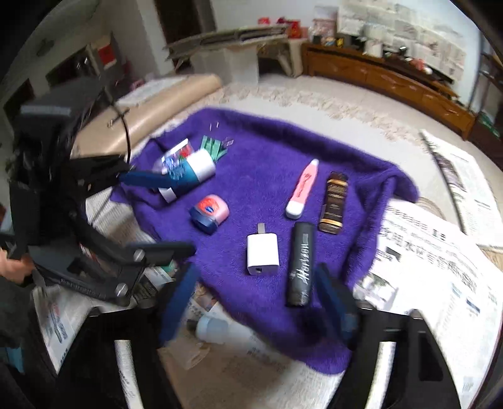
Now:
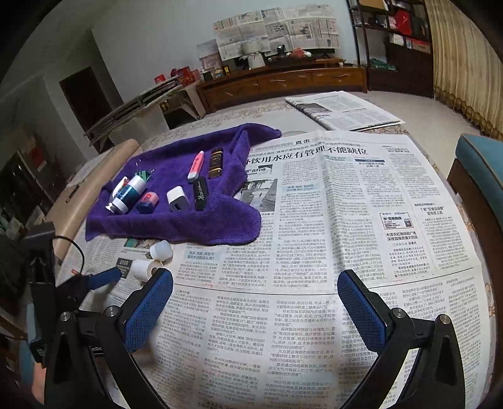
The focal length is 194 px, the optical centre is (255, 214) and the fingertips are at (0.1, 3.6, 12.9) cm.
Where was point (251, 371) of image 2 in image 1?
out of view
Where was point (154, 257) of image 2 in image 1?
[201, 337]
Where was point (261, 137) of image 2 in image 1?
[400, 191]
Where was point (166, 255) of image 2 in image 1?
[218, 341]
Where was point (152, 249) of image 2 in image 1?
[203, 323]
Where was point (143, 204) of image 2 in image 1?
[203, 219]
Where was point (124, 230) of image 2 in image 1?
[162, 243]
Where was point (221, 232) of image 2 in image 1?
[309, 349]
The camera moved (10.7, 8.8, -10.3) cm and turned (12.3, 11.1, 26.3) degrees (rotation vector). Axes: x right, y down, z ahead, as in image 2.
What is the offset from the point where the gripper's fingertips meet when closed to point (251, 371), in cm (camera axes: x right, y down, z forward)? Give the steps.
In image 1: out of view, so can't triangulate
Depth: about 11.9 cm
Right of the camera: about -0.3 cm
Down from the camera: about 12.7 cm
Offset = (right, down, depth) - fingertips = (-0.3, 12.7, 11.9) - (0.1, 3.6, 12.9) = (-0.4, 9.1, -1.0) cm
Would the fingertips close on that exact spot? no
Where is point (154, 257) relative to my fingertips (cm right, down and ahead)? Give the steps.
In image 1: (201, 337)
Lens distortion: too large to triangulate
Depth: about 19.7 cm
Right of the camera: about -11.5 cm
Down from the camera: about 4.9 cm
Offset = (right, down, depth) - fingertips = (-11.5, 4.9, 19.7) - (0.1, 3.6, 12.9) = (-11.6, 1.3, 6.8) cm
Would the fingertips close on that exact spot? no
